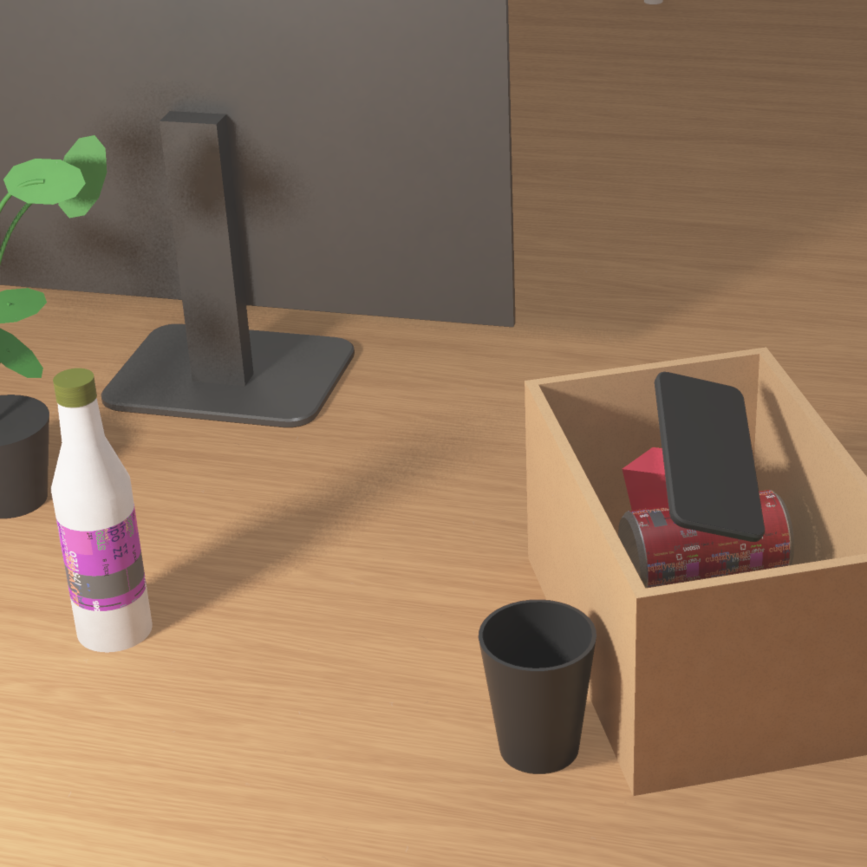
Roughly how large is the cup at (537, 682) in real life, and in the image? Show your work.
Real span ~ 12.3 cm
Edge pixels: (537, 599), (537, 773)
Span in the image = 773 - 599 = 174 px
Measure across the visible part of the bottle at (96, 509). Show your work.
Real span ~ 5.9 cm
Edge pixels: (55, 516), (133, 503)
Span in the image = sqrt((133 - 55)**2 + (516 - 503)**2) = 79 px
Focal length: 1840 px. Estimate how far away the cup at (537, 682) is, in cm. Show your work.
Distance from the camera = focal length * real span / span in the image = 1840 * 12.3 / 174 = 130.1 cm
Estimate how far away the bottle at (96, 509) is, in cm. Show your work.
Distance from the camera = focal length * real span / span in the image = 1840 * 5.9 / 79 = 137.4 cm
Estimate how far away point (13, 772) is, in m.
1.334
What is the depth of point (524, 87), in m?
2.492
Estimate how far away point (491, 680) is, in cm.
127.6
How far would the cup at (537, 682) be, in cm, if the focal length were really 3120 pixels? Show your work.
Distance from the camera = focal length * real span / span in the image = 3120 * 12.3 / 174 = 220.6 cm
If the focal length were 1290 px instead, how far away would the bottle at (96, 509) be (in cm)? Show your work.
Distance from the camera = focal length * real span / span in the image = 1290 * 5.9 / 79 = 96.3 cm
